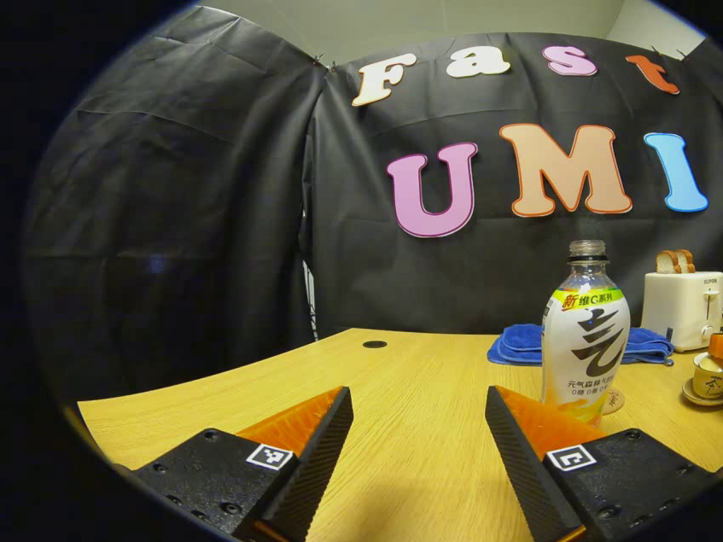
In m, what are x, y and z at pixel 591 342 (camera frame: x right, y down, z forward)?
(0.124, 0.047, 0.106)

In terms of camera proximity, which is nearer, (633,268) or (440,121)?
(633,268)

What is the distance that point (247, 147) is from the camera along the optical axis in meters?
0.81

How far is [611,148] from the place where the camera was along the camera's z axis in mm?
473

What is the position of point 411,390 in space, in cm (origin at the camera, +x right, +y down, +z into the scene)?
(6.4, 19.9, 36.0)

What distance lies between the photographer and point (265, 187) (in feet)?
2.86

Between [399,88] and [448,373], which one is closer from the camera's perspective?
[448,373]

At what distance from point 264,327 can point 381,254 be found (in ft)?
1.55

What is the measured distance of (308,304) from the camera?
3.151 feet

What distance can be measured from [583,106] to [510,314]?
833mm

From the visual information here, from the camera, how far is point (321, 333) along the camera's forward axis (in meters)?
0.94

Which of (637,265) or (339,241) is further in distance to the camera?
(339,241)

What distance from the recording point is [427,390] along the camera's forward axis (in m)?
0.35

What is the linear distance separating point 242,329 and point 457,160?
0.89 m

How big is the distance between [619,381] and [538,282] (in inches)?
18.15

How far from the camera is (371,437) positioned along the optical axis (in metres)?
0.24

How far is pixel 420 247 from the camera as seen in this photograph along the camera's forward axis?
82.9 cm

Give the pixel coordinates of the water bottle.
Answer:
(586, 334)
